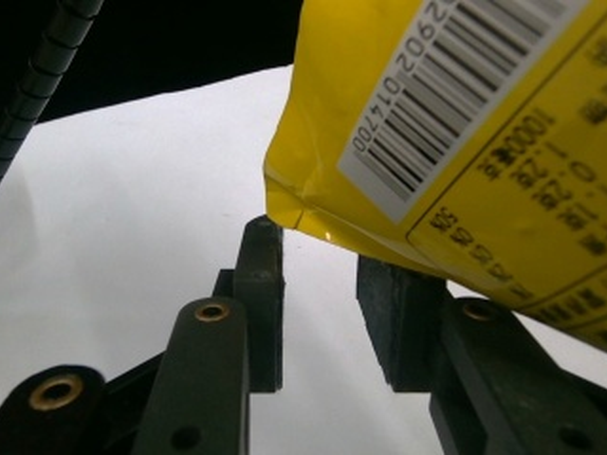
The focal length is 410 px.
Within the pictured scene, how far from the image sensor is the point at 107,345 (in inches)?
8.33

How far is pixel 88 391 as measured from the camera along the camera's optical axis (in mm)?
60

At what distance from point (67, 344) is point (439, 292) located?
204mm

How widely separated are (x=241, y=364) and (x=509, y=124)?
0.161 ft

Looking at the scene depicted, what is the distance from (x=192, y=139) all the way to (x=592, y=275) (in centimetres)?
31.1

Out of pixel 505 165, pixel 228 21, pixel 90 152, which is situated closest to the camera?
pixel 505 165

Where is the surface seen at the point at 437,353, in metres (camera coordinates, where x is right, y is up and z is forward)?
(0.027, -0.025, 0.083)

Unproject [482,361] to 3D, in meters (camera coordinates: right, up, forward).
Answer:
(0.028, -0.021, 0.065)

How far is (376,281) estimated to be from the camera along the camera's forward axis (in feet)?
0.320

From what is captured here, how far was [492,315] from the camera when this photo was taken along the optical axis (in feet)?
0.251

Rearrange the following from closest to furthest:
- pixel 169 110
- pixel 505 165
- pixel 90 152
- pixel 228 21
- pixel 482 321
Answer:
1. pixel 505 165
2. pixel 482 321
3. pixel 90 152
4. pixel 169 110
5. pixel 228 21

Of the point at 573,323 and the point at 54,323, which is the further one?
the point at 54,323

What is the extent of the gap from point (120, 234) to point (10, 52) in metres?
0.764

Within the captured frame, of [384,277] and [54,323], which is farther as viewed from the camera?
[54,323]

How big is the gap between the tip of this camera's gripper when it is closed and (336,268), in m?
0.143

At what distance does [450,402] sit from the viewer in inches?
3.06

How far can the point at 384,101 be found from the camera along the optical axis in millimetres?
63

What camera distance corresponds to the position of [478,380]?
6.3 cm

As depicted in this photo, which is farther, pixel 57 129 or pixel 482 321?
pixel 57 129

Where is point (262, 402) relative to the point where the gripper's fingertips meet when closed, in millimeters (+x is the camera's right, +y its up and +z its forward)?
(-24, -77, 83)

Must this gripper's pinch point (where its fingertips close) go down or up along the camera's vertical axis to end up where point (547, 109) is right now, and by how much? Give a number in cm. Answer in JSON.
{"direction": "up", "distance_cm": 2.0}

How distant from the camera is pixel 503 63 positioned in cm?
4.9

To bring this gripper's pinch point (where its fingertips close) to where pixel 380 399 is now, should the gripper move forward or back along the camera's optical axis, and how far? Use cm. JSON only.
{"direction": "forward", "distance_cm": 8.7}

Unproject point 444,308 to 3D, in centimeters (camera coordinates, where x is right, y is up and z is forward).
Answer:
(2.7, -1.6, 8.0)

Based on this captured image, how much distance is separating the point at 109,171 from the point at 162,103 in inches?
3.80

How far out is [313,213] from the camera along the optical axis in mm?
88

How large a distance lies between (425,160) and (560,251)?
1.02 inches
